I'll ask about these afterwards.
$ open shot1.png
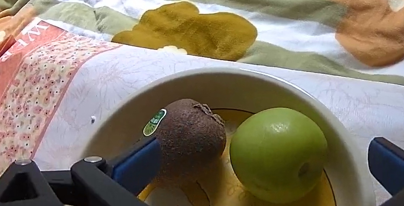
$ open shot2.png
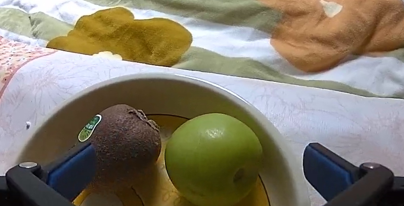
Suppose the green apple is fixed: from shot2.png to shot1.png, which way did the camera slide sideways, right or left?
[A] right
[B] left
[B] left
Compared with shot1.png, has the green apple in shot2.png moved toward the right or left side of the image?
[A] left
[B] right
[A] left
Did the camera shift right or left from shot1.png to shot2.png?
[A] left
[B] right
[B] right
